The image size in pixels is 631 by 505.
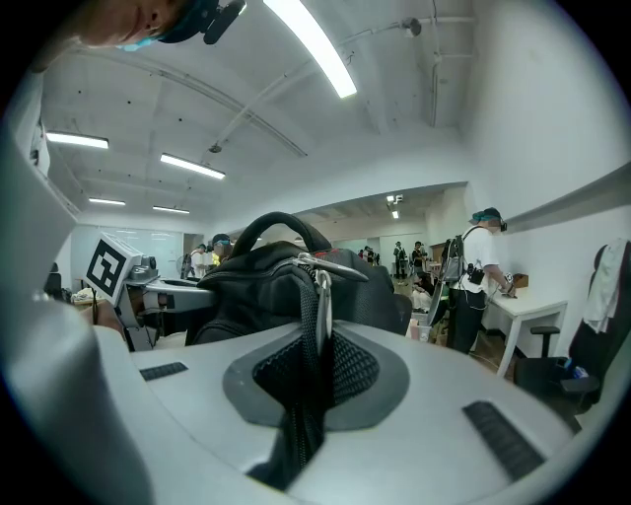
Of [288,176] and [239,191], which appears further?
[239,191]

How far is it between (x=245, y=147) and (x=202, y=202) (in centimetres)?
370.2

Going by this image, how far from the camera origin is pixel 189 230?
4771 millimetres

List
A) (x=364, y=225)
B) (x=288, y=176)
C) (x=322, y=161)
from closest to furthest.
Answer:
1. (x=322, y=161)
2. (x=288, y=176)
3. (x=364, y=225)

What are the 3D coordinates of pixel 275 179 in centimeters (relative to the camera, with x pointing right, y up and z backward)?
(-108.5, 166.9, -334.2)

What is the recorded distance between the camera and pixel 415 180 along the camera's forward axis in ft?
6.133

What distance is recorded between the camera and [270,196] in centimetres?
343.4

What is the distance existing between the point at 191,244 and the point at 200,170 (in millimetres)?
4656

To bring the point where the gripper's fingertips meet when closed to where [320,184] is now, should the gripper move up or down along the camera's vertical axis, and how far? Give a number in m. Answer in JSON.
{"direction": "up", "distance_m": 1.258}

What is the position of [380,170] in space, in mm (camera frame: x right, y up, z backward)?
(958, 1249, -2142)

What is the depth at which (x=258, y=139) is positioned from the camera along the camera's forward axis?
2.462 m

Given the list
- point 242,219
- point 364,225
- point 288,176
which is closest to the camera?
point 288,176

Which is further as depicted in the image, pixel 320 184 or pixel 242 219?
pixel 242 219

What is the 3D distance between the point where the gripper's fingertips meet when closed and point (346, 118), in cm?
297.6

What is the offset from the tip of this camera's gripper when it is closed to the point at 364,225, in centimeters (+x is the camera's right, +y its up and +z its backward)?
(172.7, 93.3, -555.6)

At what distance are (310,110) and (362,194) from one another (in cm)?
162.7

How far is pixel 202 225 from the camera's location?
16.681 feet

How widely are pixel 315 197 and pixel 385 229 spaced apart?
371.0 centimetres

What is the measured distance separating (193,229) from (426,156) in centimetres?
737.1

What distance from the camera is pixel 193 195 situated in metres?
4.313

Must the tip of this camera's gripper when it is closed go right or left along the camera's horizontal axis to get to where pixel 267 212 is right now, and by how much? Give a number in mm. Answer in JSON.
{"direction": "left", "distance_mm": 1284}

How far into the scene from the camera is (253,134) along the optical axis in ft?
7.601

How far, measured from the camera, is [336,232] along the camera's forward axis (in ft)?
19.832

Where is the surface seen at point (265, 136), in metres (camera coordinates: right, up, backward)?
(-1.061, 2.162, -2.403)

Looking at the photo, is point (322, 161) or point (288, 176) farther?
point (288, 176)

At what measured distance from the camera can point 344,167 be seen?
2.461 m

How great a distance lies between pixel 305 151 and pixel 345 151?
0.908 metres
